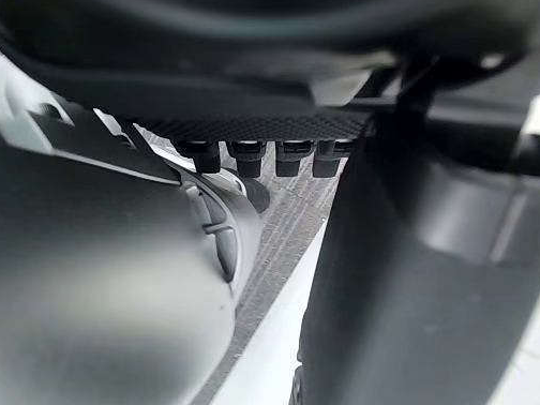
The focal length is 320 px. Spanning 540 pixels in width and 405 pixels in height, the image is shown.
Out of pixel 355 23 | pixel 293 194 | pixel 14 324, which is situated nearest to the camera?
pixel 355 23

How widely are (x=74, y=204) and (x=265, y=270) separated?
54.2cm

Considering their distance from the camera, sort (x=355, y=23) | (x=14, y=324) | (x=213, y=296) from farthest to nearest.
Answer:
(x=213, y=296) → (x=14, y=324) → (x=355, y=23)

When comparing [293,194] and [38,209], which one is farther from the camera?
[293,194]

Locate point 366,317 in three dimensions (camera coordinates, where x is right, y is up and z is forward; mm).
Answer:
(17, -20, 53)

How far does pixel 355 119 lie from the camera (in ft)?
0.226

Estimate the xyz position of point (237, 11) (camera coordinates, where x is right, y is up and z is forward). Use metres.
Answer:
(-0.004, 0.025, 0.045)

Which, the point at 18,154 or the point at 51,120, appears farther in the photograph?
the point at 51,120

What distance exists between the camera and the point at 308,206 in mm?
619

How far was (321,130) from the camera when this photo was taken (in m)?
0.077

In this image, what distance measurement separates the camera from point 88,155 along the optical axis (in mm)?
115

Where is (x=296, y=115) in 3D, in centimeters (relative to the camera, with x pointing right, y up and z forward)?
(0.6, 1.8, 6.9)

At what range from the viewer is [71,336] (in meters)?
0.077

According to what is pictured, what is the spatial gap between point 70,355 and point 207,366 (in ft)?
0.190

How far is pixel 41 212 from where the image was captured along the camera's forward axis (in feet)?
0.279

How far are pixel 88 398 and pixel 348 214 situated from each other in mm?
78

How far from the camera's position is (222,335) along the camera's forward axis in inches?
5.36

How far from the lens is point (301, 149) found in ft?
0.370

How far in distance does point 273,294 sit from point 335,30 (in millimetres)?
608

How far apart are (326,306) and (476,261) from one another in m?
0.031

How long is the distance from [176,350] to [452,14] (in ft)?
0.360

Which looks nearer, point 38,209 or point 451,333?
point 451,333

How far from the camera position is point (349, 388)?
0.058 m
